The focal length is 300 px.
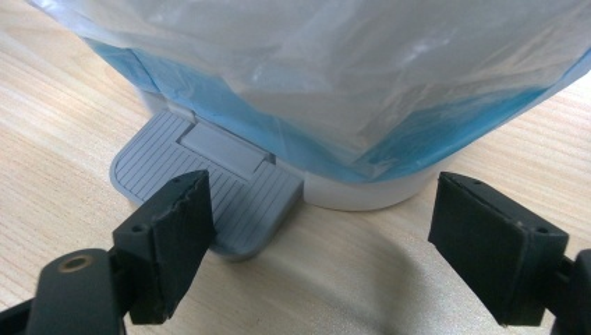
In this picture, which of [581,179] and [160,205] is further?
[581,179]

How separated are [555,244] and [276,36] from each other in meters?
0.066

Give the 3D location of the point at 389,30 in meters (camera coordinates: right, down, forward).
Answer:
(0.012, -0.017, 0.038)

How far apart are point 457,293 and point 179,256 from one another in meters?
0.097

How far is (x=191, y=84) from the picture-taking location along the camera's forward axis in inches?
3.25

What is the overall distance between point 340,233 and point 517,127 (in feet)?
0.378

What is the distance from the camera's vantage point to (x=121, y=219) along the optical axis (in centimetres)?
11.8

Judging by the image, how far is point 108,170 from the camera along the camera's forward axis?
13.0 centimetres

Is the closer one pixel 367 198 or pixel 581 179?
pixel 367 198

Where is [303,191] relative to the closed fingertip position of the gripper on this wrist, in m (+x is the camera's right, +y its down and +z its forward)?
(-0.006, 0.003, 0.005)

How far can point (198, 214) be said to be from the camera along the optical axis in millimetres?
79

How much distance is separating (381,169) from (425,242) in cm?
5.3

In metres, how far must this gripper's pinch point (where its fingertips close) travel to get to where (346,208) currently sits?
0.018

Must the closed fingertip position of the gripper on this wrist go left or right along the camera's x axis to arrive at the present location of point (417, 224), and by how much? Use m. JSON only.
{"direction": "right", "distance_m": 0.041}

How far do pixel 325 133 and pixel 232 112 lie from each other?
0.033 meters

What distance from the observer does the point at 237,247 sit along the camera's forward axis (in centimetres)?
9.1

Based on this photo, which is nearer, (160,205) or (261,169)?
(160,205)

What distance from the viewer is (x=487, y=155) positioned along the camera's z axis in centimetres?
14.5

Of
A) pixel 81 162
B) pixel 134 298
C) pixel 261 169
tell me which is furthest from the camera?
pixel 81 162

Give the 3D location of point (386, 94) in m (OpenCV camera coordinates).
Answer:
(0.014, -0.011, 0.047)

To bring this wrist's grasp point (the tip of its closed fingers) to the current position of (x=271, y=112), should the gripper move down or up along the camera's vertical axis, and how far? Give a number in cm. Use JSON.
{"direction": "up", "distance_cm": 1.7}

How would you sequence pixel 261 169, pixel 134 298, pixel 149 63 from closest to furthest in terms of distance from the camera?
1. pixel 134 298
2. pixel 149 63
3. pixel 261 169

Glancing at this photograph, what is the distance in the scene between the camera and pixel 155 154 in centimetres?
10.4

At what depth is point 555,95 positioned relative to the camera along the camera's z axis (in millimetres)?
173

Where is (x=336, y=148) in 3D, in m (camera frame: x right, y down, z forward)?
(0.010, -0.004, 0.070)

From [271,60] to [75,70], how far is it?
173 millimetres

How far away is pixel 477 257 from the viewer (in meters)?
0.074
